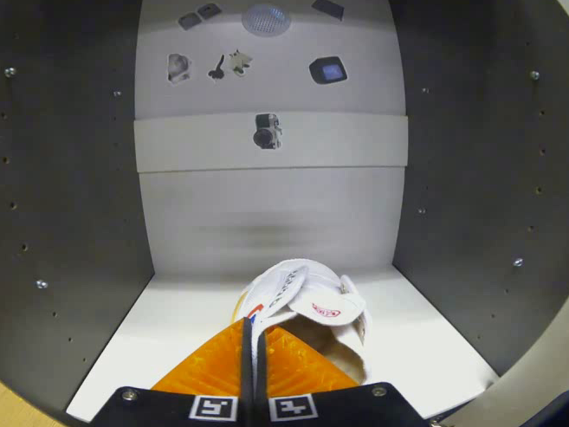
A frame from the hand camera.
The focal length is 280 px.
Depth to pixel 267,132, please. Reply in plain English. The camera sees pixel 267,132 at a depth of 13 inches.
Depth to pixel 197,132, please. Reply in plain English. The camera sees pixel 197,132 at a depth of 13 inches.
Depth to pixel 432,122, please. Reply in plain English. The camera sees pixel 432,122 at a depth of 11 inches.
